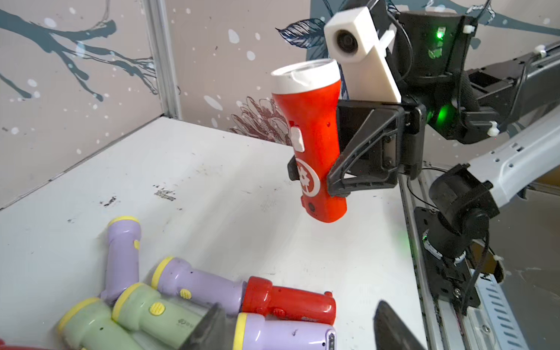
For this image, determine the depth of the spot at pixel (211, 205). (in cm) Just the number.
50.5

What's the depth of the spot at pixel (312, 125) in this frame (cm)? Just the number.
16.8

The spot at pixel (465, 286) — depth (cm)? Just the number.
37.6

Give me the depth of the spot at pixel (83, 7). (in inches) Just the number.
21.8

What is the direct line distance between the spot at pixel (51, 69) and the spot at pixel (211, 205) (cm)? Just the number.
40.8

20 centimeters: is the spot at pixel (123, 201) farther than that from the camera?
Yes.

